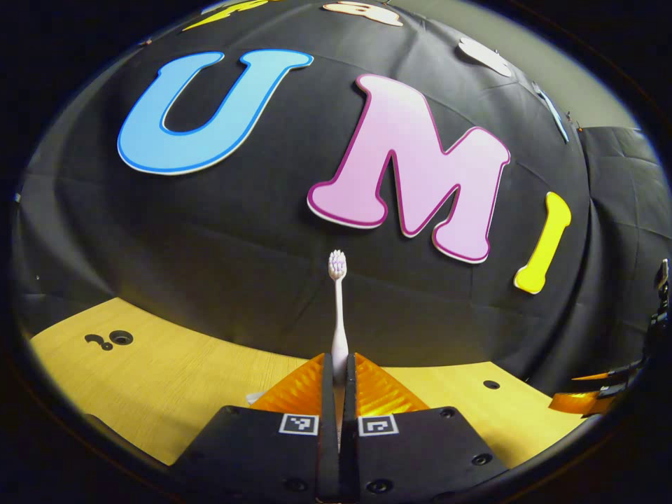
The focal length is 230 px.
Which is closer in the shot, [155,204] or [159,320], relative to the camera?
[155,204]

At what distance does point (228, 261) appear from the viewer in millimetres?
337

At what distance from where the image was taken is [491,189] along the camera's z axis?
1.139 feet

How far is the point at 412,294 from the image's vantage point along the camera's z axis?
0.389 metres

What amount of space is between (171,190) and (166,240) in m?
0.097

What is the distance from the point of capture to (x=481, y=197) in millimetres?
348

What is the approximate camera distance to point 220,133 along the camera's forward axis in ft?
0.883

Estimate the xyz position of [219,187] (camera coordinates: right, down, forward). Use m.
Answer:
(-0.181, -0.115, 0.301)

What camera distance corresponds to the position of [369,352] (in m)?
0.422

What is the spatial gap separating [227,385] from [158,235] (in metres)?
0.306

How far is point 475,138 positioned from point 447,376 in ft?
2.004

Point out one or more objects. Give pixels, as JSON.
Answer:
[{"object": "toothbrush", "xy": [338, 308]}]

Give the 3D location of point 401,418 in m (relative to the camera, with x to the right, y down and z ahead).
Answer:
(0.024, 0.070, 0.058)

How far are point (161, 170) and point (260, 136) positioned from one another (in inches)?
7.21

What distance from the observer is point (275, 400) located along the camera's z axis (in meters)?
0.078

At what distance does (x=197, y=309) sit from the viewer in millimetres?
354

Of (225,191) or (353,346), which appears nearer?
(225,191)
